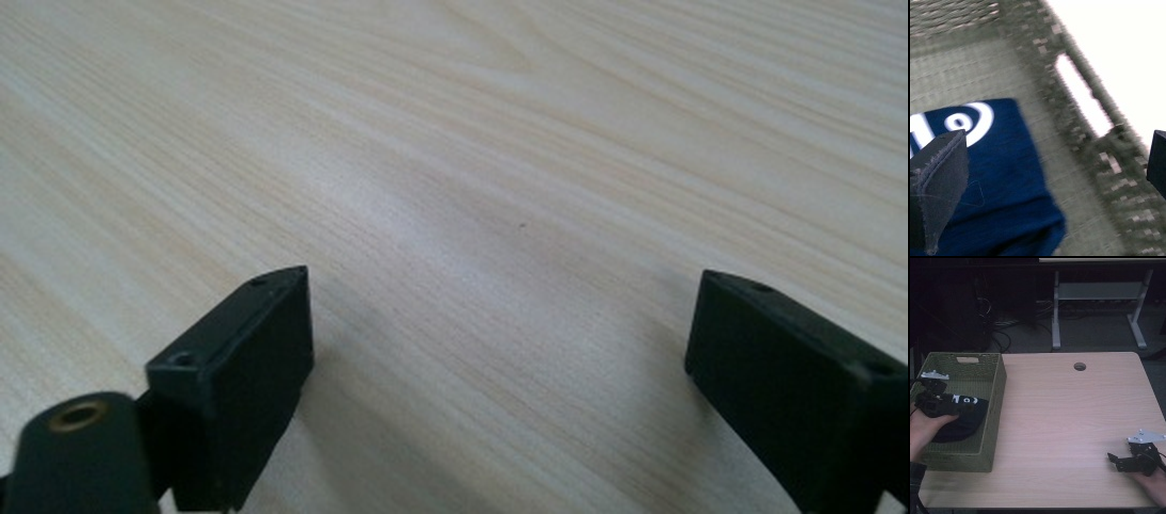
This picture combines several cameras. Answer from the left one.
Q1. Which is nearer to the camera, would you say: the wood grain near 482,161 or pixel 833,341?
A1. Pixel 833,341.

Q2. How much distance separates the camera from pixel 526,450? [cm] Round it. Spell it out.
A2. Nine centimetres.

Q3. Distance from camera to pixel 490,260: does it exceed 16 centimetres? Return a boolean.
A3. False

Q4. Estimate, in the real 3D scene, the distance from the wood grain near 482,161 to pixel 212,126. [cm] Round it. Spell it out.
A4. Eight centimetres.

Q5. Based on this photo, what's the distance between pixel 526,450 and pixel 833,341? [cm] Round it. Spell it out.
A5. Six centimetres.

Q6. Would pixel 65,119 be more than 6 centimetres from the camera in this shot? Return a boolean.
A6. True

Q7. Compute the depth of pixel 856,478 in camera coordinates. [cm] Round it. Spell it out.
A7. Six centimetres.

